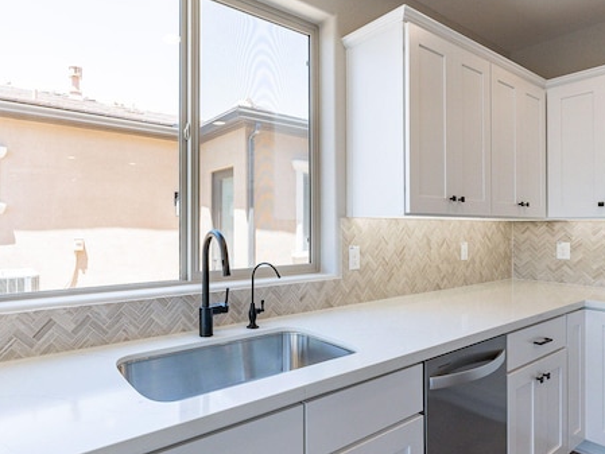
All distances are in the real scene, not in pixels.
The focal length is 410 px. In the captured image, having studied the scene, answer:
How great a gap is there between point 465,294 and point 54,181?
2264 mm

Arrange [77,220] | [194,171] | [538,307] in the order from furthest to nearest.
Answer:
[538,307] → [194,171] → [77,220]

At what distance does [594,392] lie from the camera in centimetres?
234

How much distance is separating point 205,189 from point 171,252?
0.31 metres

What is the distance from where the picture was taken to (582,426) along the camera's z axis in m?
2.34

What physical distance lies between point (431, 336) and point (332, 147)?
40.4 inches

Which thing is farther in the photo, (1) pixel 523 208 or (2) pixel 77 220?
(1) pixel 523 208

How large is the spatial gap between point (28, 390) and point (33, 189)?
707mm

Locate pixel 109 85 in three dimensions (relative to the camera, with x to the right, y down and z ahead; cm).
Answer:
(-74, -54, 151)

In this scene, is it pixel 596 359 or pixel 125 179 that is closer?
pixel 125 179

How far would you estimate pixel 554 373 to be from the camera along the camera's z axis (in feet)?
6.88

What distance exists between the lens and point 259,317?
5.60ft

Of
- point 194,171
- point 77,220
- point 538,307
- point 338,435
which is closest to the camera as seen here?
point 338,435

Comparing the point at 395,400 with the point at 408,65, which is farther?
the point at 408,65

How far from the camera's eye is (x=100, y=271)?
144 cm

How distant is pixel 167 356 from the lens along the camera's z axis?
4.19 ft

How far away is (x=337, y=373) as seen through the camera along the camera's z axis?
108cm

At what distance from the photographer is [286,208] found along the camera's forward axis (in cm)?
203

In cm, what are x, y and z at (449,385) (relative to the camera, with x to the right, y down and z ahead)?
(49, 54, 143)

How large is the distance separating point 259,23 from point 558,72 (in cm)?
232

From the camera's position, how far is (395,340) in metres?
1.44

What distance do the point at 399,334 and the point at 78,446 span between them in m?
1.13

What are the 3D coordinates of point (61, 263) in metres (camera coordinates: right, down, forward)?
(-0.85, 0.13, 1.35)
